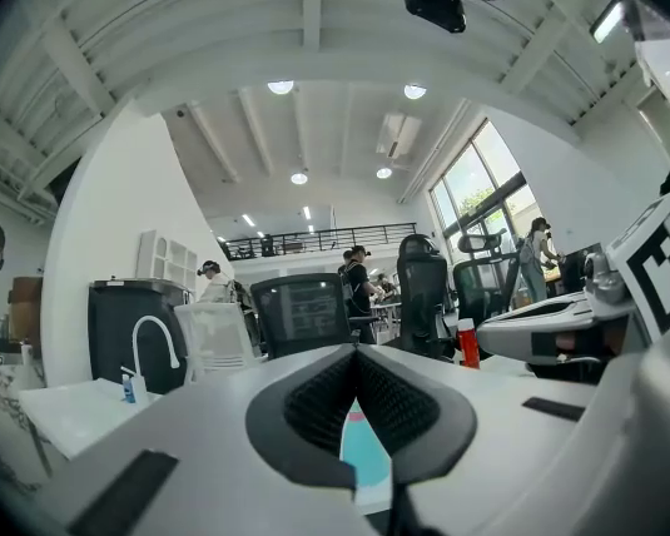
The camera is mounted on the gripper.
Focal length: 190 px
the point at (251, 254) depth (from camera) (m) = 5.92
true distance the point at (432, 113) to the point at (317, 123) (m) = 3.04
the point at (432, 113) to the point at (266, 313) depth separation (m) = 2.53
